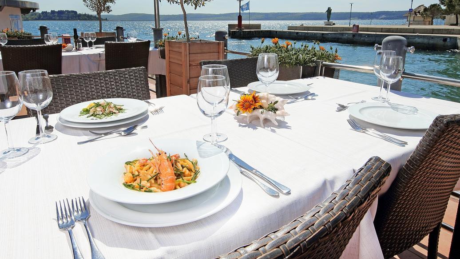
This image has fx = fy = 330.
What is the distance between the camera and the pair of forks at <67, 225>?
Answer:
55.8 cm
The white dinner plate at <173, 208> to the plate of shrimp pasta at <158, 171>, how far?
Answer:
8.9 cm
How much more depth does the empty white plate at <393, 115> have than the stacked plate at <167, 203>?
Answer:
50.9 cm
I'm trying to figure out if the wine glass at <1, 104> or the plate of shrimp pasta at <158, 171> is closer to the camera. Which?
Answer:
the plate of shrimp pasta
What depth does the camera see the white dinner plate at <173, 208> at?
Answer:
59.9 cm
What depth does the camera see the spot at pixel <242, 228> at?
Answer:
57.0 cm
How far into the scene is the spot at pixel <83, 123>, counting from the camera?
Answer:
100.0 cm
